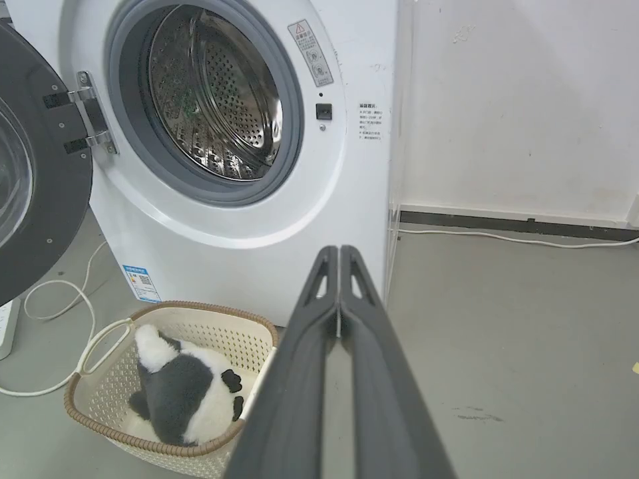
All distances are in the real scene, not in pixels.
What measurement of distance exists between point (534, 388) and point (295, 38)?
0.71 meters

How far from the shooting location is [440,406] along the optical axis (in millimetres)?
579

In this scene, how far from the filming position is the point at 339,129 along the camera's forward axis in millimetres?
456

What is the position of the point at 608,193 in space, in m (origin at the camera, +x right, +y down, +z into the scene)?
(0.806, -0.129, 0.863)

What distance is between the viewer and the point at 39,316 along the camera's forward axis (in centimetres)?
85.4

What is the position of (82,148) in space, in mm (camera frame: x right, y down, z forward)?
(-403, -155, 557)

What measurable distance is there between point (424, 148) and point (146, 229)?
75.3 cm

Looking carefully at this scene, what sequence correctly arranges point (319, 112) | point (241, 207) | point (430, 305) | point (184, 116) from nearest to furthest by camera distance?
point (319, 112), point (241, 207), point (184, 116), point (430, 305)

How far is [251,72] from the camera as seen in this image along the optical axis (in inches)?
31.26

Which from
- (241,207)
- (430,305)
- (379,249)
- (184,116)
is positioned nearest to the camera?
(379,249)

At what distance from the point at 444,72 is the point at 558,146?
0.36 meters

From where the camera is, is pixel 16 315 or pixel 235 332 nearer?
pixel 235 332

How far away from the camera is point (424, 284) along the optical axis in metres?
0.85

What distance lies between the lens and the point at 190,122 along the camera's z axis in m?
0.72

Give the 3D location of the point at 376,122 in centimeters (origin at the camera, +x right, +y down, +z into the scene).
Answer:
(7.3, -15.2, 42.0)

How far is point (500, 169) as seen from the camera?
914 mm

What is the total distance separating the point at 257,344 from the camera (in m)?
0.61

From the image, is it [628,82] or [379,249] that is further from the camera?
[628,82]

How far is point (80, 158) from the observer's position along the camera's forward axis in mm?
558

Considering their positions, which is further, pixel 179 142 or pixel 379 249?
pixel 179 142

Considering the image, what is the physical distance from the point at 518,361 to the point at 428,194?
0.55 m

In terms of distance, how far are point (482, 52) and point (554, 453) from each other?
0.85 m

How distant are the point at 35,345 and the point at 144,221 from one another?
1.463 feet
